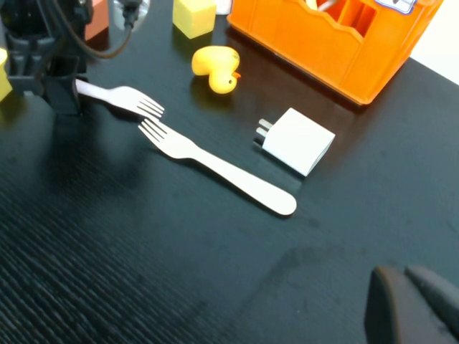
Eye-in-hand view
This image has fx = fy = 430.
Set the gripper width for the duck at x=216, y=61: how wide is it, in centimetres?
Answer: 4.7
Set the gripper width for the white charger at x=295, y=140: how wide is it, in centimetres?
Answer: 6.8
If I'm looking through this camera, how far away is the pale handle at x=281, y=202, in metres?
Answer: 0.395
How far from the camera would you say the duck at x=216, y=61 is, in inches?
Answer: 17.5
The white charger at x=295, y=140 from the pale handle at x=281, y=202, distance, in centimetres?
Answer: 6.1
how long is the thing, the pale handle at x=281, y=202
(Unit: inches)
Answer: 4.1
